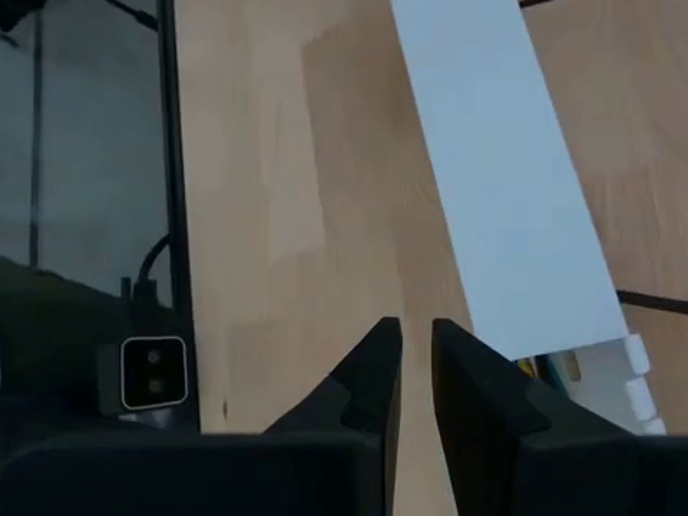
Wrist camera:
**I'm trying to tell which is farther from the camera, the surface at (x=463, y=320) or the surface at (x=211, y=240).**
The surface at (x=211, y=240)

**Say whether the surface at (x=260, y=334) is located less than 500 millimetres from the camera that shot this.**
Yes

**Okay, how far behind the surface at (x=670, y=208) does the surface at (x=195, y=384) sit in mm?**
130 millimetres

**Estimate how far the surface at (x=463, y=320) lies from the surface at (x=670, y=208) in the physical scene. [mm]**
100 millimetres

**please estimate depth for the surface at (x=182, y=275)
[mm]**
339 millimetres

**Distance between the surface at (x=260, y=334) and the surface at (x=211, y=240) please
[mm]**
80 millimetres

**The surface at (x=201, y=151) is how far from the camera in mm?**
346 millimetres

